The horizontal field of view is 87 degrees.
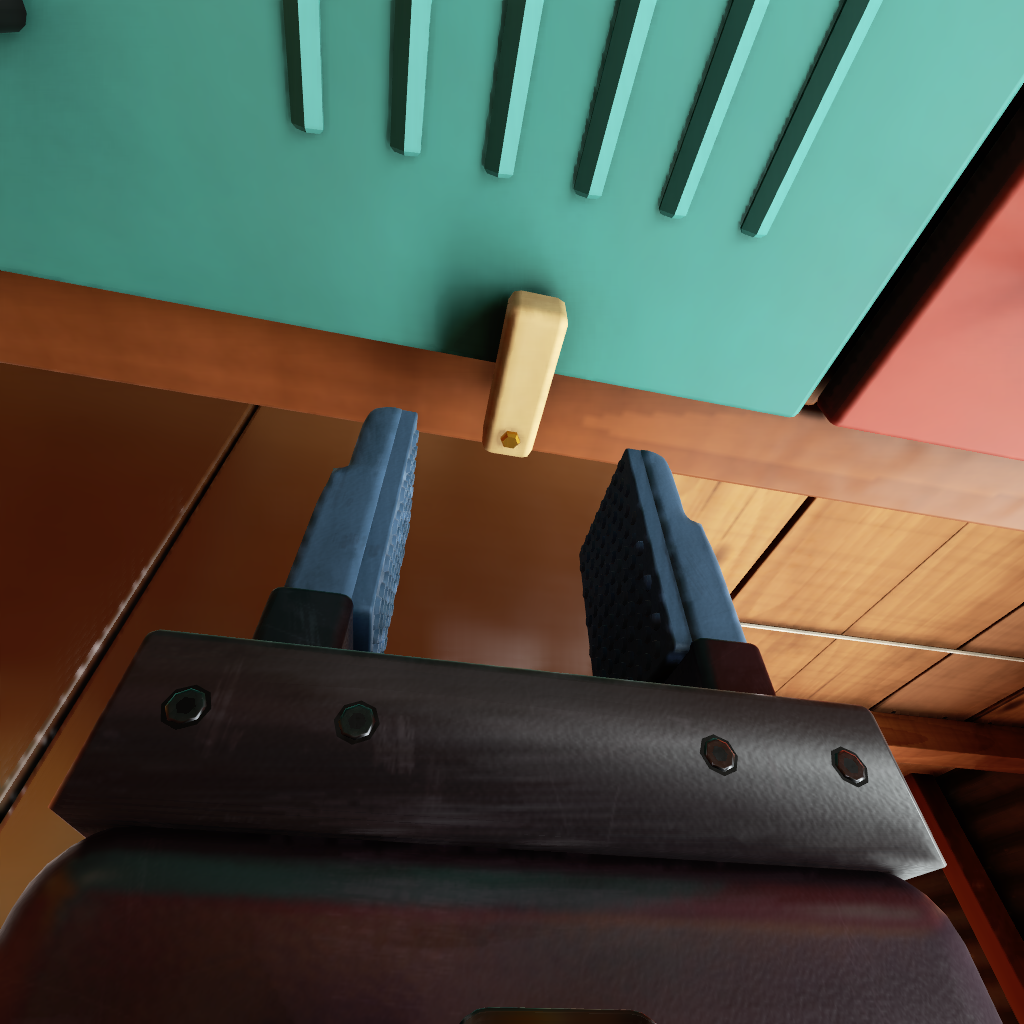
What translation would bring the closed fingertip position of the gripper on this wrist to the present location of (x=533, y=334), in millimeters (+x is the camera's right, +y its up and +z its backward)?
(7, 41, -8)

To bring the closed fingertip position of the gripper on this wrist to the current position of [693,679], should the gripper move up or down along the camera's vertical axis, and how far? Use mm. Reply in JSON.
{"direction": "down", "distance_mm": 31}

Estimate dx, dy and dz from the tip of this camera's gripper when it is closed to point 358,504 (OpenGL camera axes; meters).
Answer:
(-0.025, -0.004, 0.040)

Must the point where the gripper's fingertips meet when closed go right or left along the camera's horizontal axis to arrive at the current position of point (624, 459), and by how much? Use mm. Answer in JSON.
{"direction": "right", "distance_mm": 26}

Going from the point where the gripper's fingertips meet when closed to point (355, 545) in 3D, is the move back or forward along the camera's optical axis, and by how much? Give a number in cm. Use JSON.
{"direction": "back", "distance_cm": 4.7}

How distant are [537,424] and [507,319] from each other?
1.29 inches

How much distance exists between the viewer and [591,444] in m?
0.21

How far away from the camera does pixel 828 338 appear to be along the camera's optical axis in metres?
0.16

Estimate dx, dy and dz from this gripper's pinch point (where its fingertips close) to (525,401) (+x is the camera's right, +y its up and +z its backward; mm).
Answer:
(5, 27, -22)

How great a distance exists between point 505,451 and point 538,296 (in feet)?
0.15

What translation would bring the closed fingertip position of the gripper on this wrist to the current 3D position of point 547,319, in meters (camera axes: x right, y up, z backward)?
(0.010, 0.044, -0.006)

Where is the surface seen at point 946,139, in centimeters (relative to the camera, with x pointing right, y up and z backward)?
(10.0, 8.6, -12.3)

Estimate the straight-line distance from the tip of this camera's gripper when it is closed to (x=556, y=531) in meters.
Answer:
0.34

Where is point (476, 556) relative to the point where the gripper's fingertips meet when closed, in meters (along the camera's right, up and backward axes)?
(-0.027, -0.040, -0.293)

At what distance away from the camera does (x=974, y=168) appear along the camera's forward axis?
143mm

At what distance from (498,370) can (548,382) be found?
0.047ft

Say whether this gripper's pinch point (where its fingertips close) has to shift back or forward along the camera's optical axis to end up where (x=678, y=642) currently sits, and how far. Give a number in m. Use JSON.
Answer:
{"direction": "back", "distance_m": 0.046}

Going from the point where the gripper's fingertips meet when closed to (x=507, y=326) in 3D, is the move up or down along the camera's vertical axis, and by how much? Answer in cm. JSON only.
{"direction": "up", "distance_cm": 4.3}

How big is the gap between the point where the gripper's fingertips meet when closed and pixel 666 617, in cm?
5.5

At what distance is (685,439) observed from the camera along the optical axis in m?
0.20
